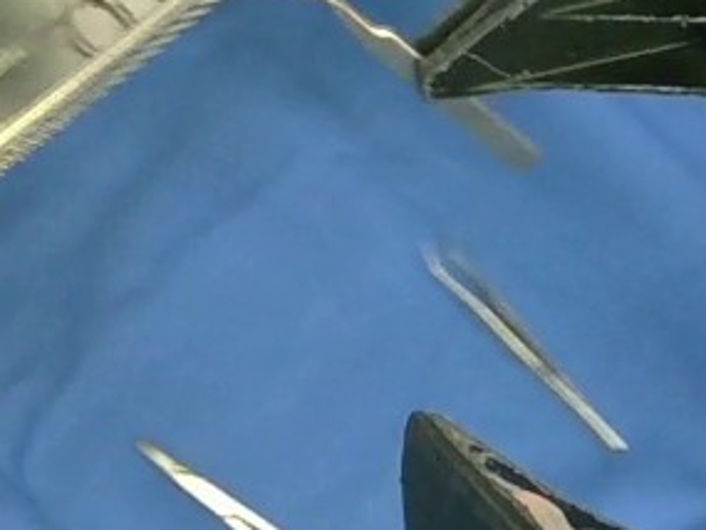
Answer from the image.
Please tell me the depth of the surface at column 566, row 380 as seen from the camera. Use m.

0.466 m

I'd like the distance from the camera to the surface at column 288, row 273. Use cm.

42.3 cm

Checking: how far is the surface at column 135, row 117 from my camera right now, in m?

0.411 m

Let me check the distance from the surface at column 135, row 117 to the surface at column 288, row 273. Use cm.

8.5 cm

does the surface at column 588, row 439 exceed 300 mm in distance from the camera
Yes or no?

yes

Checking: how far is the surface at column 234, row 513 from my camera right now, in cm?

38.7 cm

